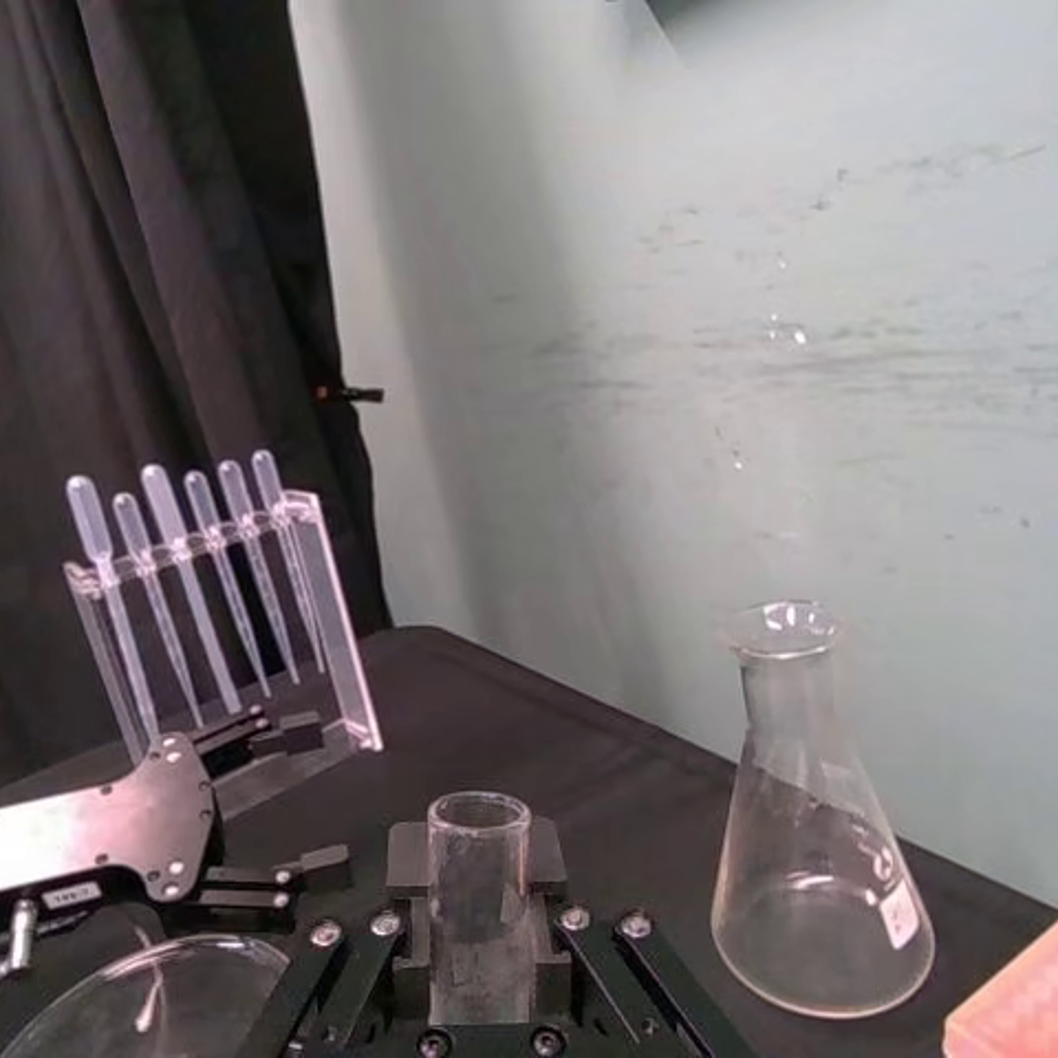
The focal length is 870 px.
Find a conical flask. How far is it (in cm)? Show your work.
Pixel: (821, 924)
Edges: (727, 630), (850, 1017)
Apparent size = √((850 − 727)² + (1017 − 630)²) = 406 px
Actual size ≈ 15.6 cm
Depth = focal length × actual size / apparent size = 870 × 15.6 / 406 = 33.4 cm
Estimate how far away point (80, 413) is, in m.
1.075
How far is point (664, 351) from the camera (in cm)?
82.5
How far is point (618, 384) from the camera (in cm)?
90.4
